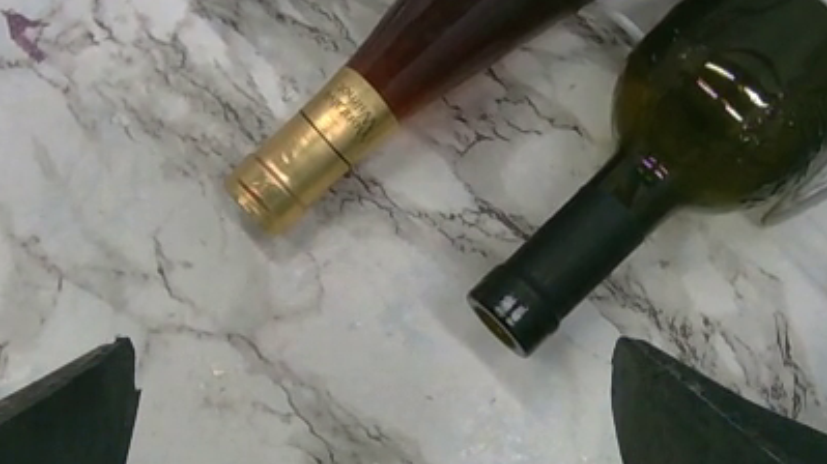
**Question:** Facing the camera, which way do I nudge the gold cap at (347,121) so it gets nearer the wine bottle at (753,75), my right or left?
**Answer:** left

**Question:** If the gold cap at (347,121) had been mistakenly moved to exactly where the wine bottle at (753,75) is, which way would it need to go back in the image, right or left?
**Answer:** left

